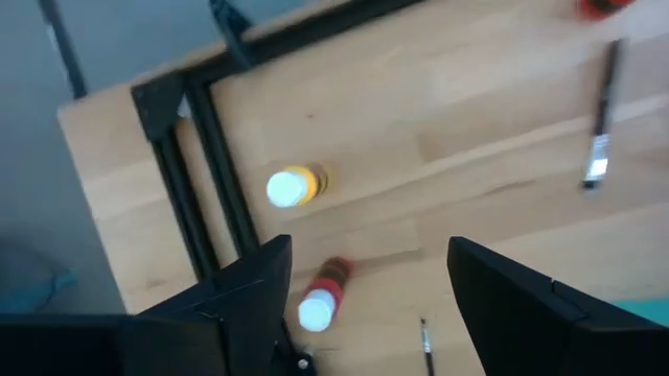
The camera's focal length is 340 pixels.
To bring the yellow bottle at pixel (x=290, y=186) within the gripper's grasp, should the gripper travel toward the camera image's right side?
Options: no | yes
no
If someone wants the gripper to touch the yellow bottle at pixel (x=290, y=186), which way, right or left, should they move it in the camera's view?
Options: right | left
left
